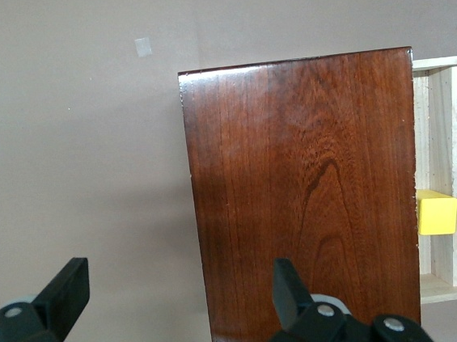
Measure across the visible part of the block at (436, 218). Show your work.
Actual span ≈ 5.8 cm
Endpoints: (436, 191), (436, 234)
Span in the image = 234 - 191 = 43 px
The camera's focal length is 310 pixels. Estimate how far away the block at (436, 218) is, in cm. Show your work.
Depth = focal length × actual span / span in the image = 310 × 5.8 / 43 = 41.8 cm
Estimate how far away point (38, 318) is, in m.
0.107
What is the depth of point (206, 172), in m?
0.344
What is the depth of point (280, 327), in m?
0.370
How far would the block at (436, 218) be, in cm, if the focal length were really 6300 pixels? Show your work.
Depth = focal length × actual span / span in the image = 6300 × 5.8 / 43 = 849.8 cm
